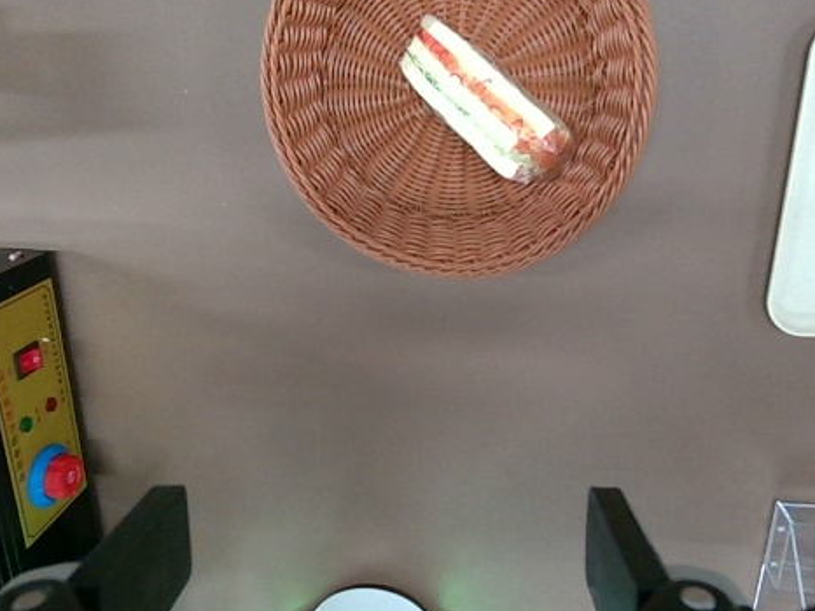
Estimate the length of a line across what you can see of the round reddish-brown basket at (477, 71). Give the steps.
Real size ~ 28.8 cm
Endpoints: (263, 71), (654, 71)
Size in pixels = 654 - 263 = 391 px
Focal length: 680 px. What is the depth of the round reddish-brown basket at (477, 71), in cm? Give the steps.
Distance = focal length * real size / size in pixels = 680 * 28.8 / 391 = 50.1 cm
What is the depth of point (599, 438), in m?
0.646
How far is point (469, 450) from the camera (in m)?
0.663
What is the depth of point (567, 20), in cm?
51.9
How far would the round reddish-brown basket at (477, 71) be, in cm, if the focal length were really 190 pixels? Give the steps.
Distance = focal length * real size / size in pixels = 190 * 28.8 / 391 = 14.0 cm
